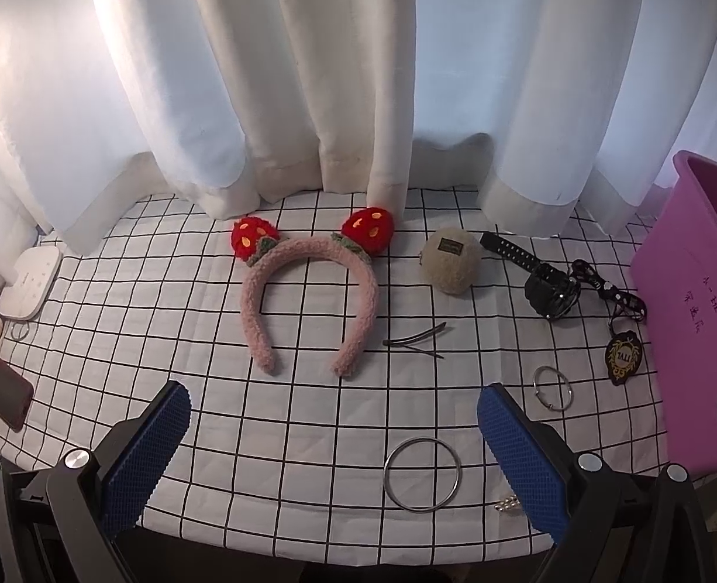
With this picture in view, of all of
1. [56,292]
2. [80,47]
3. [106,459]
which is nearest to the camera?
[106,459]

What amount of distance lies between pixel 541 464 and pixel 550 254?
1.329ft

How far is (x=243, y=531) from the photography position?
0.865 feet

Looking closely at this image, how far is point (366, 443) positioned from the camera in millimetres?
312

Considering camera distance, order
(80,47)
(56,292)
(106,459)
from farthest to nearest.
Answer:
(56,292), (80,47), (106,459)

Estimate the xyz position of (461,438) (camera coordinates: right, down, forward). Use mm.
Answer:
(99, 139, 309)

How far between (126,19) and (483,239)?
0.450 meters

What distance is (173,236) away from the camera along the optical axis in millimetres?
444

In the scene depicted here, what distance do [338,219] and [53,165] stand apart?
39.5cm

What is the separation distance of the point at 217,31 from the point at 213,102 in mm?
83

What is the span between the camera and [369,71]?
0.988 feet

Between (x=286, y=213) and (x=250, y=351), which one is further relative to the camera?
(x=286, y=213)

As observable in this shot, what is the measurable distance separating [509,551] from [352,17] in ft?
1.649

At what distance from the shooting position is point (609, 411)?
12.15 inches

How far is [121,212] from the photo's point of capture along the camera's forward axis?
46.7 cm

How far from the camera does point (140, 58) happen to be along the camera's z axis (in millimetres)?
238

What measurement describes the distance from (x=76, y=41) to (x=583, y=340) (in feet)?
2.266

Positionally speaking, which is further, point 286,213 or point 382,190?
point 286,213

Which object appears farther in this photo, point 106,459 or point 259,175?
point 259,175

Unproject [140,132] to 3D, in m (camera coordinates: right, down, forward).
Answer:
(-0.299, -0.220, 0.394)

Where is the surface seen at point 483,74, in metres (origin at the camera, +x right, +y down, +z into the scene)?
(0.140, -0.233, 0.320)

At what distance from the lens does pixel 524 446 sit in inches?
3.15

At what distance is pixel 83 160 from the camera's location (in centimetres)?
35.6
